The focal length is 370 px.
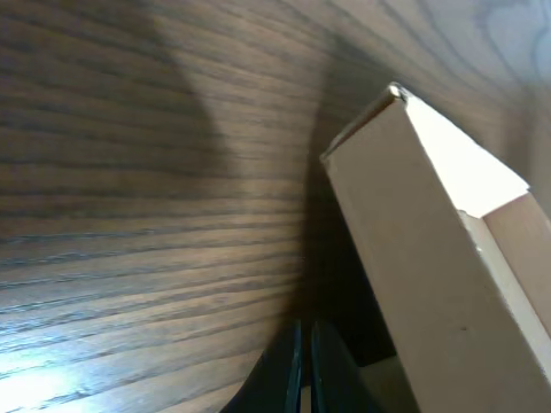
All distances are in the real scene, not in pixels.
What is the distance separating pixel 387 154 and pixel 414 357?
6.7 cm

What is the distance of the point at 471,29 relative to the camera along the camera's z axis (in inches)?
9.40

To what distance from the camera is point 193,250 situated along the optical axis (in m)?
0.127

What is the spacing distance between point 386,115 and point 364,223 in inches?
1.50

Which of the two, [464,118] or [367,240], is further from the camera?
[464,118]

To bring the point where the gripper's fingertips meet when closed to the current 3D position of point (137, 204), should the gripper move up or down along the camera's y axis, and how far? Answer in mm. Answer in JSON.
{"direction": "up", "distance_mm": 34}

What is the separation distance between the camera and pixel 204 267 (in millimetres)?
131

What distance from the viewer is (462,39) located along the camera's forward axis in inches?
9.10

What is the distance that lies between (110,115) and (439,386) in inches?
4.82

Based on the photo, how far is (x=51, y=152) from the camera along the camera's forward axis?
0.095m

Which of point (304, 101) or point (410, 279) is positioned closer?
point (410, 279)

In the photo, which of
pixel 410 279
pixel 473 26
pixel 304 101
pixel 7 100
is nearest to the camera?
pixel 7 100

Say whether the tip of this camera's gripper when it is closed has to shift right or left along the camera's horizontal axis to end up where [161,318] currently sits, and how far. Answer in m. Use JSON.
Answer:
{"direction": "left", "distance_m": 0.043}

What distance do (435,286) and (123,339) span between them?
97mm

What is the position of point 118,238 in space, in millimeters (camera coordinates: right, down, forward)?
(-44, 9, 110)

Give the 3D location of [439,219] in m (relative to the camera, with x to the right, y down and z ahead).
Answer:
(0.051, 0.004, 0.113)

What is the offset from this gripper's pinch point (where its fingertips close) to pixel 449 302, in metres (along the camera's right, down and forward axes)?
(0.046, -0.005, 0.014)

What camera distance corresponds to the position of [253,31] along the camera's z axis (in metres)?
0.127

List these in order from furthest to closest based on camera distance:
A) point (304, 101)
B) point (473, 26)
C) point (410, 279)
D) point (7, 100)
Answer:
point (473, 26), point (304, 101), point (410, 279), point (7, 100)

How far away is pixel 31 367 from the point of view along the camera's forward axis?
101 millimetres

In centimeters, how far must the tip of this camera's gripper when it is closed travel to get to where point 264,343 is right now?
6.8

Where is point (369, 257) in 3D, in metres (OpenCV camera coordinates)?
(0.033, 0.018, 0.128)

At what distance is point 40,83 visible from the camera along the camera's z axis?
91mm

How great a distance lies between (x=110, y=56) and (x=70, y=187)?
0.035 metres

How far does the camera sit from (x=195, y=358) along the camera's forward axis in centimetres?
13.5

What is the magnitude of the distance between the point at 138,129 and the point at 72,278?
0.044 m

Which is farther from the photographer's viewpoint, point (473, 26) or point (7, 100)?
point (473, 26)
